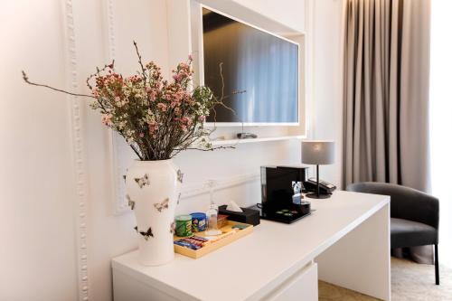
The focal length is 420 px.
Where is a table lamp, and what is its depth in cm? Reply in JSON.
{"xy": [317, 158], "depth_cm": 240.5}
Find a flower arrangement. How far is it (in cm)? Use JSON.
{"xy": [153, 108], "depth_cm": 140.0}
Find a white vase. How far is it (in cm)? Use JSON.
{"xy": [154, 208], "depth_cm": 141.9}
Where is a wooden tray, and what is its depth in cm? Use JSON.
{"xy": [214, 243], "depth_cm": 161.4}
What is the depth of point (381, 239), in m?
2.337
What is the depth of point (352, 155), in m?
3.307
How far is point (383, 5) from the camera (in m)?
3.070
